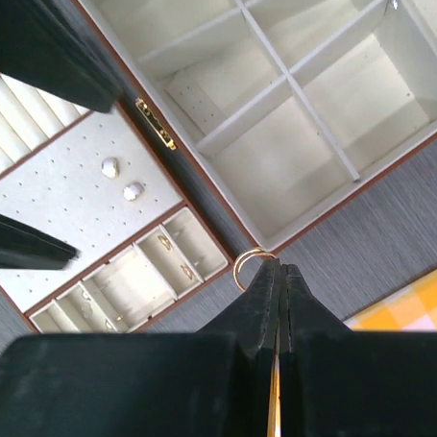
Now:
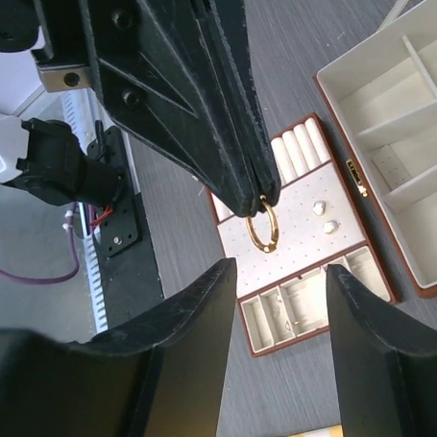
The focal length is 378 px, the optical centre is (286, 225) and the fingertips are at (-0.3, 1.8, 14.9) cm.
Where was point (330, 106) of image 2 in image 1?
[87, 13]
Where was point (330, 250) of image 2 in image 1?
[141, 220]
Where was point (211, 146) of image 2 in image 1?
out of view
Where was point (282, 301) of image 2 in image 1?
[92, 297]
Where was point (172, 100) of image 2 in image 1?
out of view
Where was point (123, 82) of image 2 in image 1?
out of view
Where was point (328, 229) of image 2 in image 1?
[132, 195]
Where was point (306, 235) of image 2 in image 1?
[102, 208]
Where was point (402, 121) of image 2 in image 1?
[198, 38]
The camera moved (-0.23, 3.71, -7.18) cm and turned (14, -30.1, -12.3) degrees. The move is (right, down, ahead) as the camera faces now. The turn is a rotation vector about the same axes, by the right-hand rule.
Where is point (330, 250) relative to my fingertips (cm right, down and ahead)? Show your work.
In image 1: (141, 220)
Lens distortion: small
Corrected for the turn = (141, 220) rotated by (-14, 30.1, 12.3) degrees = (339, 304)
Shift in y = 304 - 250 = 54 px
Pixels from centre = 304 - 225 = 79 px
Depth = (focal length * move down - pixels from centre * move ahead) / shift = (378 * 3.71 - 79 * (-7.18)) / 54 = (1402.38 - (-567.22)) / 54 = 1969.6 / 54 = 36.5 cm
Right of the camera = (x - centre x) * depth / focal length = (330 - 286) * 36.5 / 378 = 4.2 cm
Down from the camera = (y - centre y) * depth / focal length = (250 - 225) * 36.5 / 378 = 2.4 cm
From the fingertips = (right, down, depth) - fingertips = (4.2, 2.4, 36.5) - (-0.3, 1.8, 14.9) = (4.5, 0.6, 21.6) cm
Between the fingers? no
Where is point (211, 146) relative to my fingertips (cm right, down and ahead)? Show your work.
In image 1: out of view, so can't triangulate
Estimated depth ~ 13.0 cm
Right of the camera = (x - centre x) * depth / focal length = (211 - 286) * 13.0 / 378 = -2.6 cm
Down from the camera = (y - centre y) * depth / focal length = (146 - 225) * 13.0 / 378 = -2.7 cm
From the fingertips = (right, down, depth) - fingertips = (-2.6, -2.7, 13.0) - (-0.3, 1.8, 14.9) = (-2.3, -4.5, -1.9) cm
Between the fingers? no
